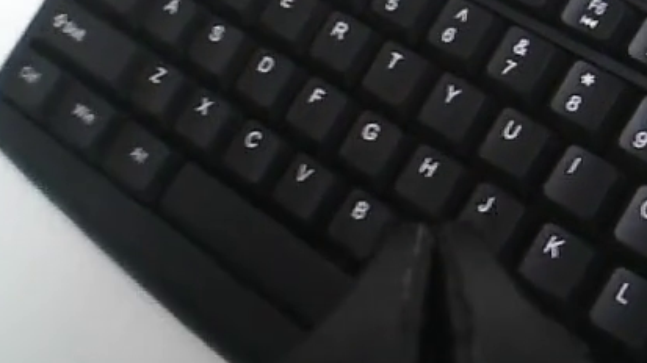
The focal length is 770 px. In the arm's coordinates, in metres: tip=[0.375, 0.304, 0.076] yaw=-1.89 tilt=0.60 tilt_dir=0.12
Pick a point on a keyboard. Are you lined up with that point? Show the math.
Keyboard: at (307, 39)
Going straight down, the gripper lands at: (504, 290)
Gap right in the picture ~ -0.056 m
Gap up in the picture ~ 0.067 m
Picture right, in the arm's axes = (cos(yaw), sin(yaw)) = (cos(-1.89), sin(-1.89)) = (-0.314, -0.949)
Picture up, in the arm's axes = (-sin(yaw), cos(yaw)) = (0.949, -0.314)
Move = gap right * picture right + gap up * picture up = -0.056 * (-0.314, -0.949) + 0.067 * (0.949, -0.314) = (0.081, 0.032) m
Goal = tip + move = (0.375, 0.304) + (0.081, 0.032) = (0.456, 0.336) m
Length of the move = sqrt(0.081**2 + 0.032**2) = 0.087 m
Lined up (within 0.02 m)? 0.087 >= 0.02, so no
